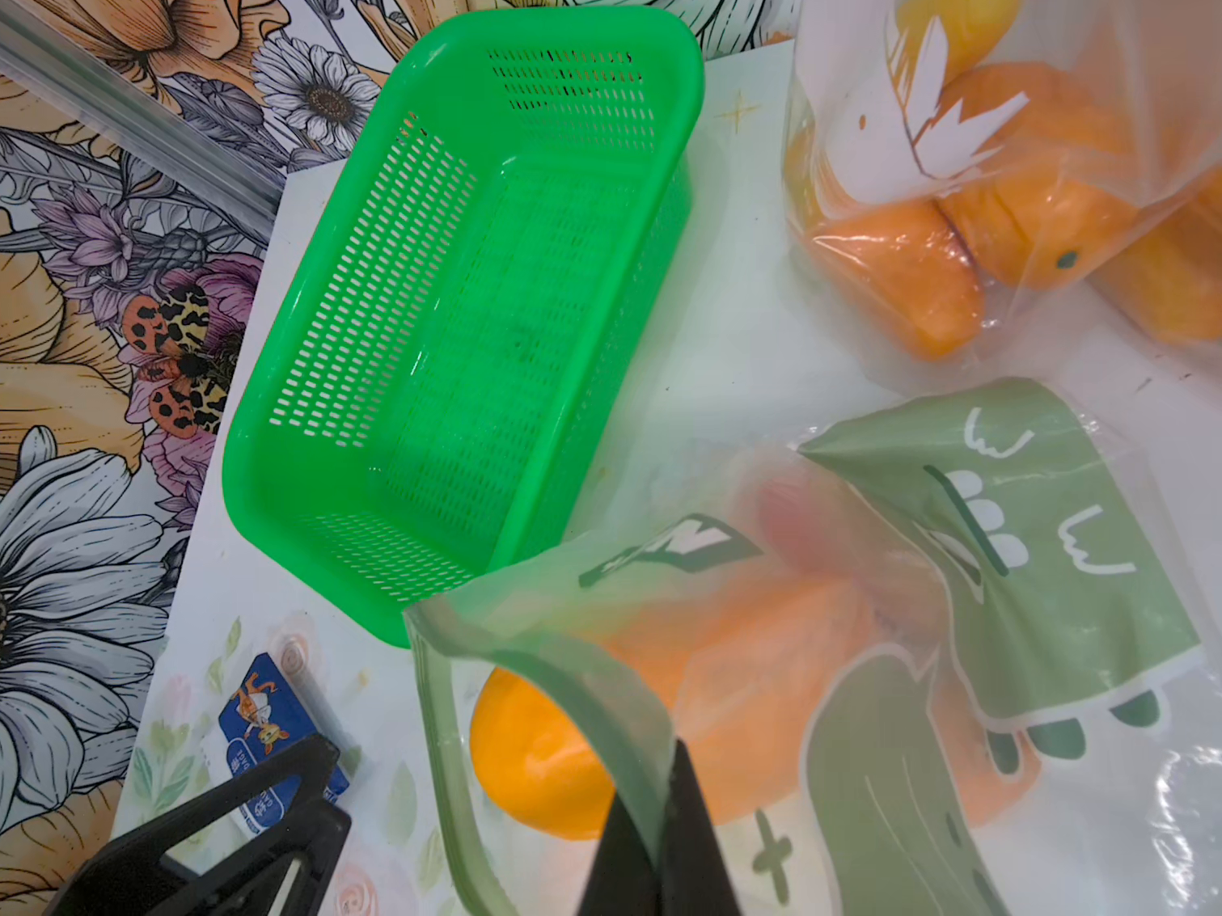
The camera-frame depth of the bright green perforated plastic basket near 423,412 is 17.0 inches.
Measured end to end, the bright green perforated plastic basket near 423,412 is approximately 14.3 inches.
